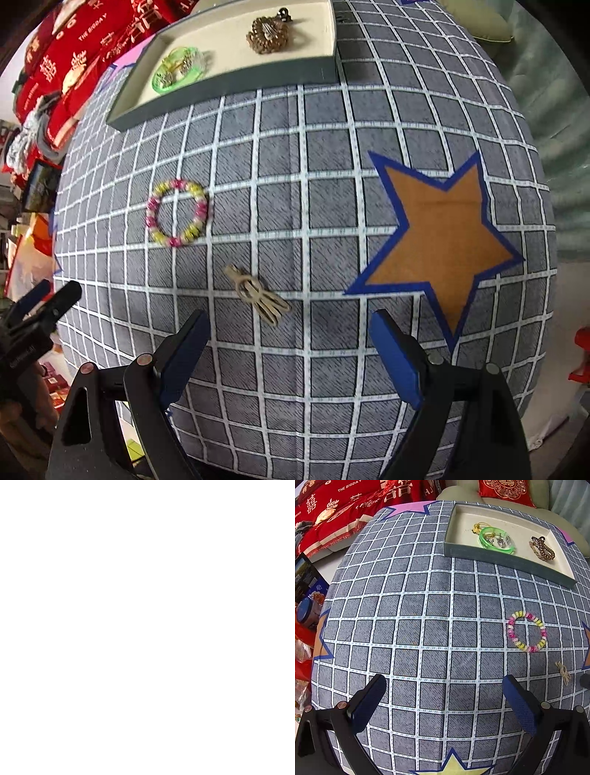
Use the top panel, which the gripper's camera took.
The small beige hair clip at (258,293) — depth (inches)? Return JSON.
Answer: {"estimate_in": 6.4}
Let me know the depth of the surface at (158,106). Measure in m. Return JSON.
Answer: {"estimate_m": 0.181}
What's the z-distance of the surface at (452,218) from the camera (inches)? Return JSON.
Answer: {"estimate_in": 5.3}
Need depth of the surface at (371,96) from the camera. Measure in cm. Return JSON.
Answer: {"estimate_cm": 15.1}
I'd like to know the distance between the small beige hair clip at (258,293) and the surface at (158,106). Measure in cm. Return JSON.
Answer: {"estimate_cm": 22.7}
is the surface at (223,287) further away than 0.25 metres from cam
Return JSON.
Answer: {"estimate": false}
